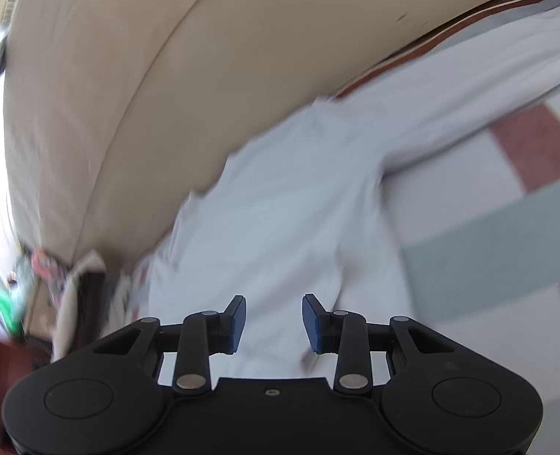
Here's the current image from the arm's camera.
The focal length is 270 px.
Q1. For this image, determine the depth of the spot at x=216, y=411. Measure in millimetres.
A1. 45 millimetres

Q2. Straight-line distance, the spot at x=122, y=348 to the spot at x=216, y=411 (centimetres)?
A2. 4.5 centimetres

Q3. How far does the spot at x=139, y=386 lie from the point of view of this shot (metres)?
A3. 0.048 metres

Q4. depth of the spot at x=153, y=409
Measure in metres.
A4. 0.042 metres

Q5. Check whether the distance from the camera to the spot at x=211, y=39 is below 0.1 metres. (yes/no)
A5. no

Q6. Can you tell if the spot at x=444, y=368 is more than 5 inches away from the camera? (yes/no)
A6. no

